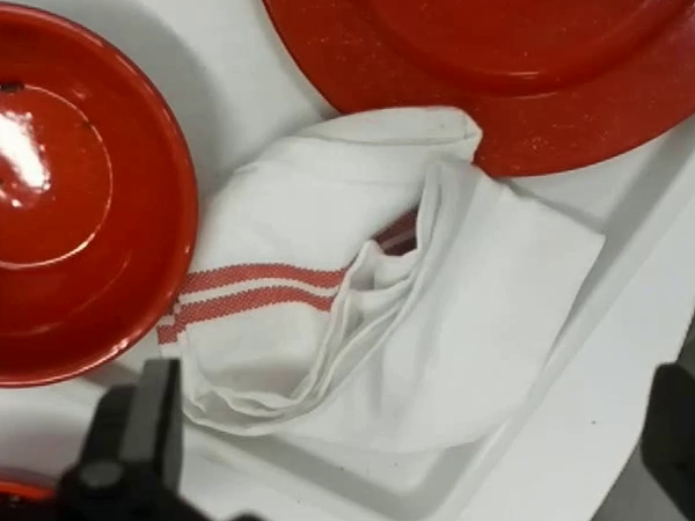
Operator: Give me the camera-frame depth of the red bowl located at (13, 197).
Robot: Somewhere near 390 millimeters.
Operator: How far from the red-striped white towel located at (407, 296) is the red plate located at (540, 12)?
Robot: I get 148 millimeters.
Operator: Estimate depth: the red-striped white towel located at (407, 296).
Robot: Close to 371 millimeters.
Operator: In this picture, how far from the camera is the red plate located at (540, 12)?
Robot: Its depth is about 407 millimeters.
